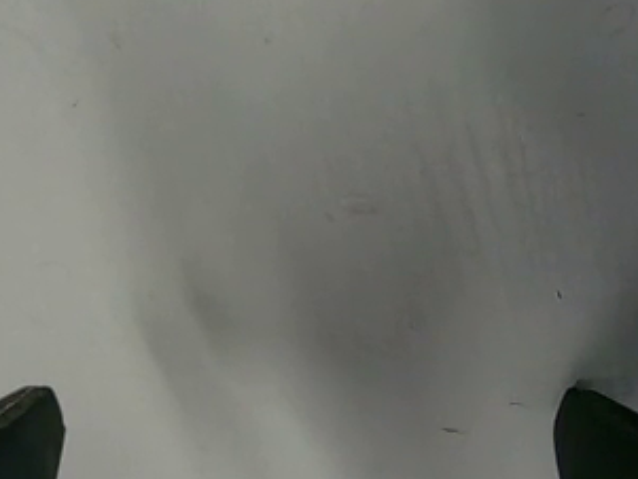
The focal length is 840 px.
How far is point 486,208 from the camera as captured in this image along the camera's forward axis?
0.128m

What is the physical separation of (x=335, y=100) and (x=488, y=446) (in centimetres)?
7.6

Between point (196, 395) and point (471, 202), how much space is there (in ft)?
0.291

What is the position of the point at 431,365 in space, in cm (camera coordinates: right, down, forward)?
(2.1, 2.3, 15.3)

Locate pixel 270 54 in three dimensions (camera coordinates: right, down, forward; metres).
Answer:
(-0.007, -0.028, 0.127)

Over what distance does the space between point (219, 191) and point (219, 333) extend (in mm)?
37

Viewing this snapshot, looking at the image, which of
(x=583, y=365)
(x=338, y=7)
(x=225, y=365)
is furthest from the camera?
(x=225, y=365)

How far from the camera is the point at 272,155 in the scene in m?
0.139

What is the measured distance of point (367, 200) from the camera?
0.136m

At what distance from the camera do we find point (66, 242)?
173 millimetres

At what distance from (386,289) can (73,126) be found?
0.064 metres

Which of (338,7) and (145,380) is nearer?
(338,7)

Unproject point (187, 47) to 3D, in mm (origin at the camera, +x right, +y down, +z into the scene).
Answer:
(-21, -30, 132)

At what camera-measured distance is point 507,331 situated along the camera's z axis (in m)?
0.141

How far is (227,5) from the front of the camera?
0.125 m

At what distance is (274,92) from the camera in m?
0.131

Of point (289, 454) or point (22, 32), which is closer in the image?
point (22, 32)

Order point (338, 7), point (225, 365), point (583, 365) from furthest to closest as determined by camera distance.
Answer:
point (225, 365)
point (583, 365)
point (338, 7)

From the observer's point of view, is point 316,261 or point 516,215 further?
point 316,261

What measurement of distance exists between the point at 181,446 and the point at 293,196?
9.1 cm

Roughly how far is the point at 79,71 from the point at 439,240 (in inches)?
2.66

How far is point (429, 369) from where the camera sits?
0.506 feet

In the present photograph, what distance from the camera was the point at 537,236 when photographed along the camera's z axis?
0.128 m
